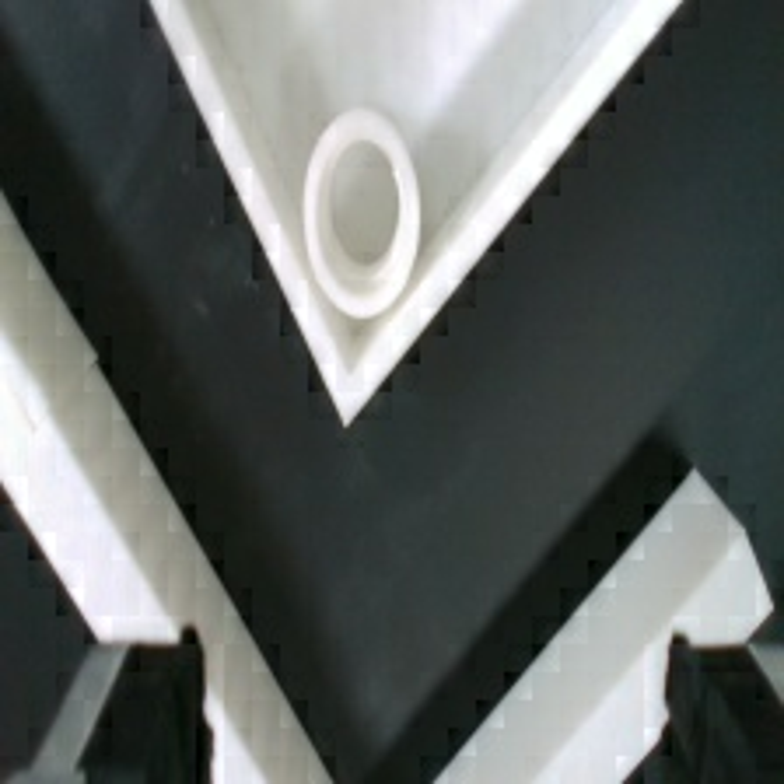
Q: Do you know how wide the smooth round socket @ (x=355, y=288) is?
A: Best guess: 3.2 centimeters.
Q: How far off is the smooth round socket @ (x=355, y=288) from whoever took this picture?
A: I'd say 16.1 centimeters.
